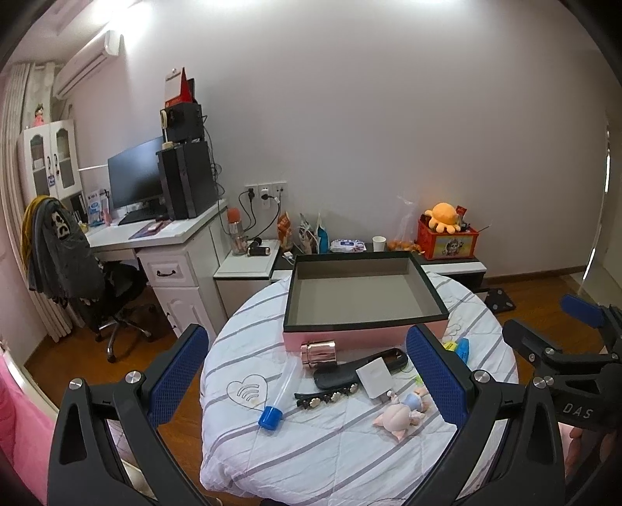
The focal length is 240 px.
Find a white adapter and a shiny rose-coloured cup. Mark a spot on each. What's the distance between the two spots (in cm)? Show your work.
White adapter: pixel (375, 376), depth ~ 29.4 cm
Shiny rose-coloured cup: pixel (318, 352), depth ~ 33.3 cm
Offset across the image ~ 8.3 cm
Depth offset = 33.3 - 29.4 = 3.9 cm
Distance = sqrt(offset across the image**2 + depth offset**2) = sqrt(8.3**2 + 3.9**2) = 9.2 cm
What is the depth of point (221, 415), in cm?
27.3
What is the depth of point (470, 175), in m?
1.151
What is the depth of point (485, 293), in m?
1.092
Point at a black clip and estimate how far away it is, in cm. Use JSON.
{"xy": [325, 398], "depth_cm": 29.1}
